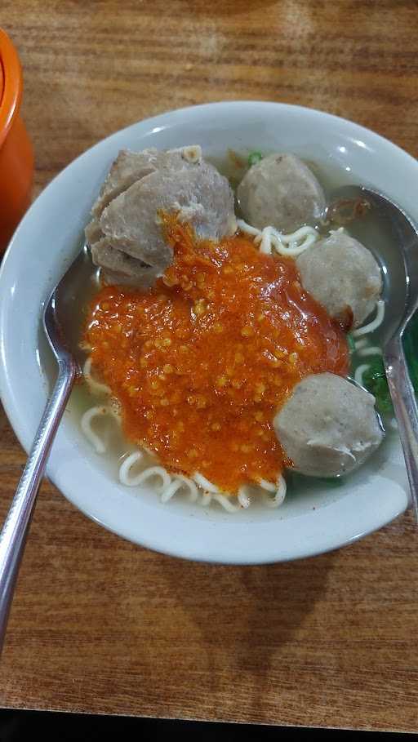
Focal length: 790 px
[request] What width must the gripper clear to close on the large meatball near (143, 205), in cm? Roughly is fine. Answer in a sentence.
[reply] The large meatball near (143, 205) is roughly 6 centimeters across.
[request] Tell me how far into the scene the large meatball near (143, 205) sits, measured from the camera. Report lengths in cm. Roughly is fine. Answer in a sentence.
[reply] The large meatball near (143, 205) has a depth from the camera of 31 centimeters.
